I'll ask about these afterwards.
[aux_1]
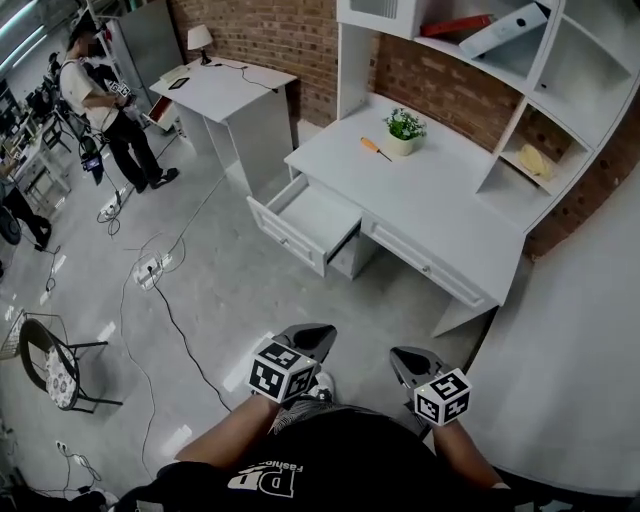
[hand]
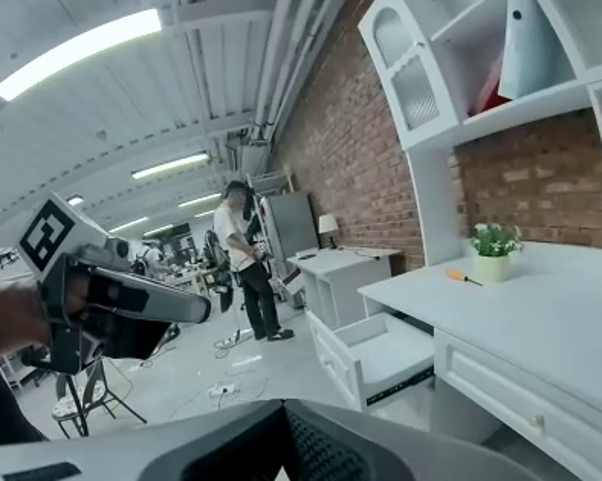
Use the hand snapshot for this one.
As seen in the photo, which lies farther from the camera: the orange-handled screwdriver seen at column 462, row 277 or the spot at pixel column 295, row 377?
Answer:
the spot at pixel column 295, row 377
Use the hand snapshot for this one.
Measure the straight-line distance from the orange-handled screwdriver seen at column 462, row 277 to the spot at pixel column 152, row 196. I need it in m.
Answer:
~4.81 m
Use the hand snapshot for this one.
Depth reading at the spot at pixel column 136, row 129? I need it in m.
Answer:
~2.61 m
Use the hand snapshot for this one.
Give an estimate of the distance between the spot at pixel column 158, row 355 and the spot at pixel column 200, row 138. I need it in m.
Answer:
~3.07 m
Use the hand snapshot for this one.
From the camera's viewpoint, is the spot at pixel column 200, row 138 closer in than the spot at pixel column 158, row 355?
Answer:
no
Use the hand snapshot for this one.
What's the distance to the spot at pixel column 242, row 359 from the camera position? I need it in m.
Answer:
~1.91 m
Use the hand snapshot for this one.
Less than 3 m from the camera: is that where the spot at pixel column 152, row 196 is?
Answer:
no
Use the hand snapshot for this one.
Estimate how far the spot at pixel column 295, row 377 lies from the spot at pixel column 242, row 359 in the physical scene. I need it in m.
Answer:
~0.68 m
